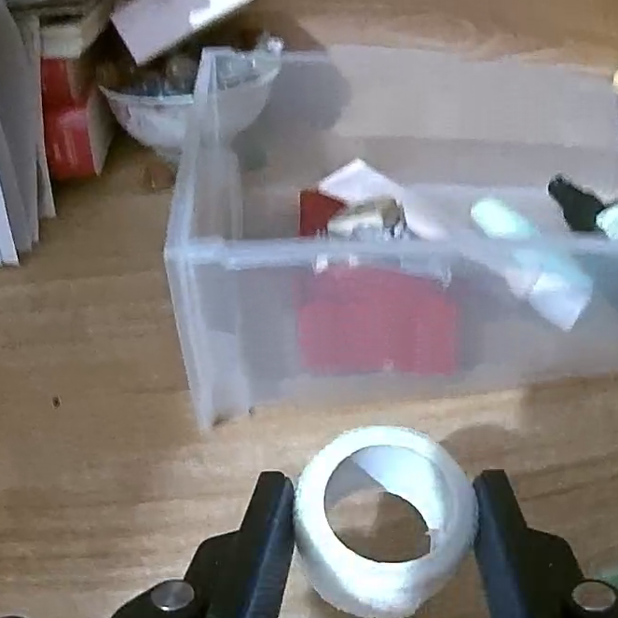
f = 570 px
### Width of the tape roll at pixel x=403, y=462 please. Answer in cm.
3.9

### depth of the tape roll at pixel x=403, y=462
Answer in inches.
4.9

